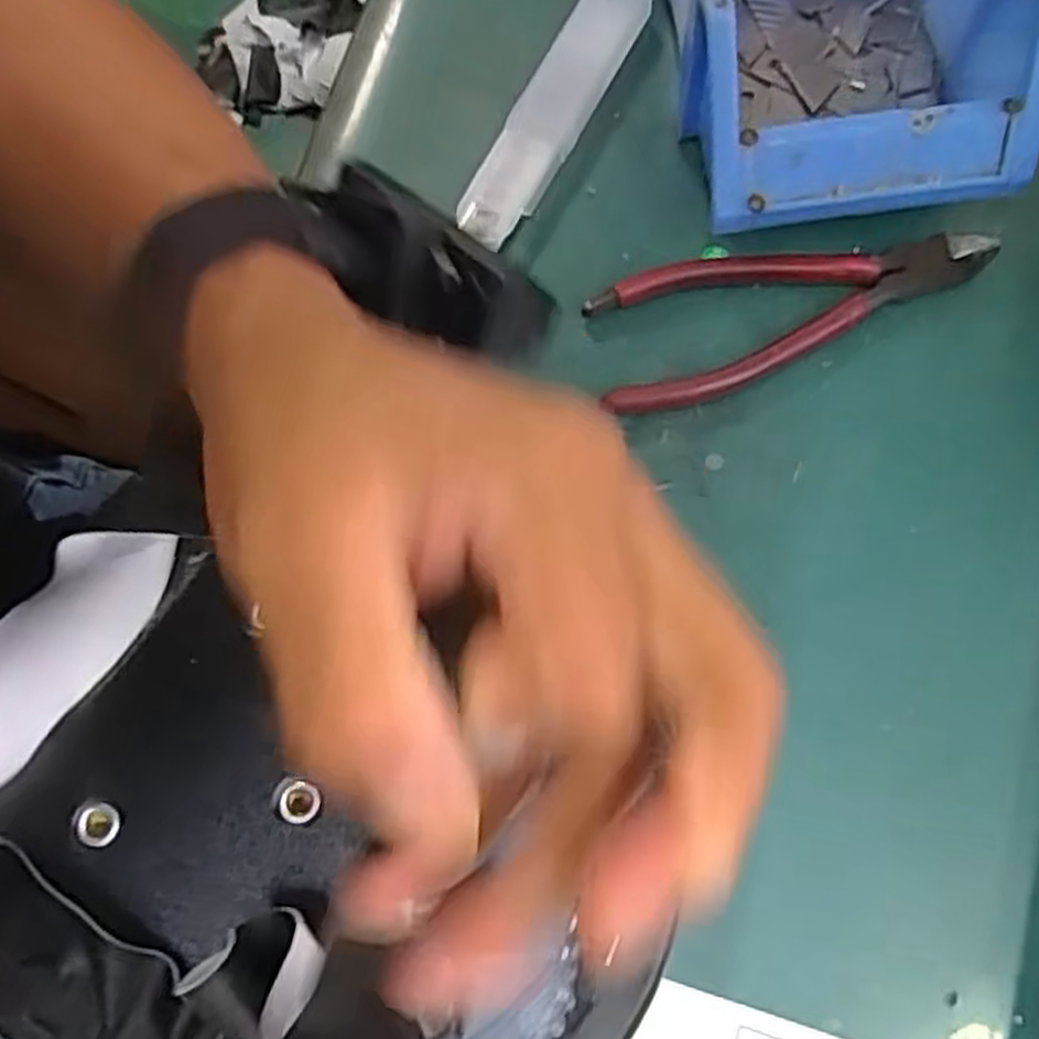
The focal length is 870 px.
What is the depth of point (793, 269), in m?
0.318
